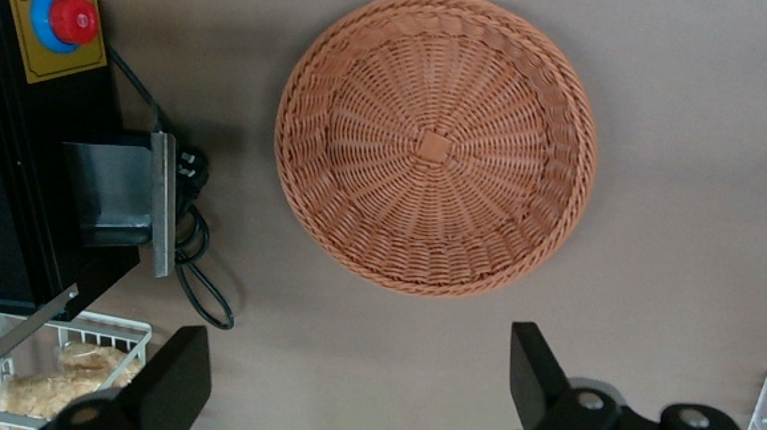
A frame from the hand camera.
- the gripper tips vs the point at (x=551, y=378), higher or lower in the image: Higher
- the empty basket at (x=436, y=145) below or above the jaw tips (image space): Above
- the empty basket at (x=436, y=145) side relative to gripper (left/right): Right
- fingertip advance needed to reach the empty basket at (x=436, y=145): 35 cm
